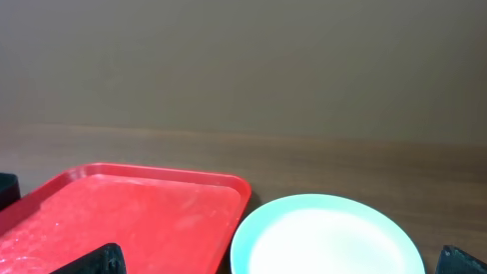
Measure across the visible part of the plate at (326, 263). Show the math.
Real size: about 18.2 cm
Opposite edges: (231, 258), (420, 258)
Size in pixels = 420 - 231 = 189 px
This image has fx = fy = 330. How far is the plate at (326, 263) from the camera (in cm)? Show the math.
Depth = focal length * real size / size in pixels = 330 * 18.2 / 189 = 31.8 cm
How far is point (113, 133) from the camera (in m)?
0.655
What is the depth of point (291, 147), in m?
0.588
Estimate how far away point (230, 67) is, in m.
0.602
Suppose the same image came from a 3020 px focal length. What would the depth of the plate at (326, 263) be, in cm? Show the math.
Depth = focal length * real size / size in pixels = 3020 * 18.2 / 189 = 290.8 cm
